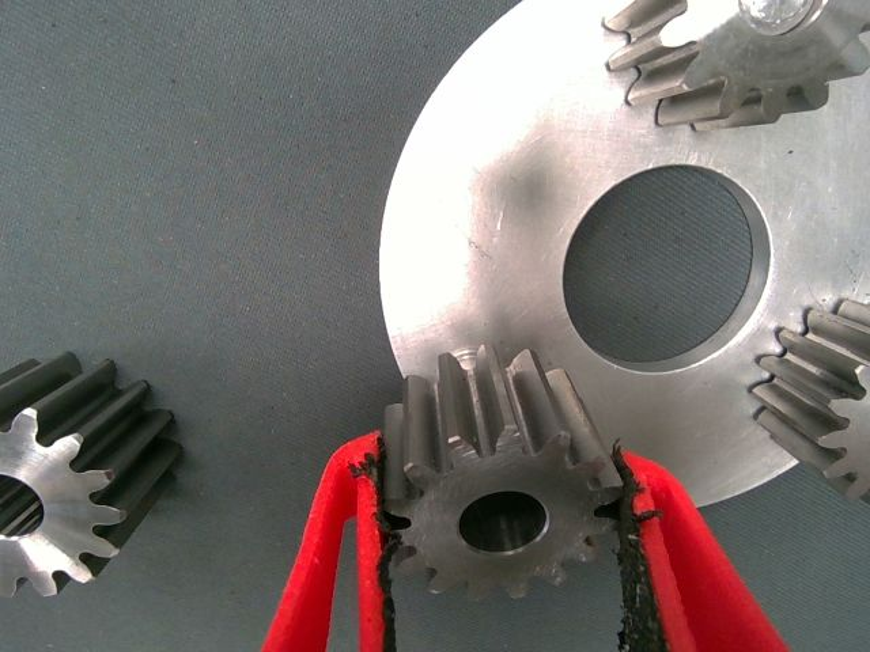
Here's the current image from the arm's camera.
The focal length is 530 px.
The Euclidean distance from the smaller gear near (502, 524) to the round metal plate measures 2.5 in.
The width of the smaller gear near (502, 524) is 1.5 in.
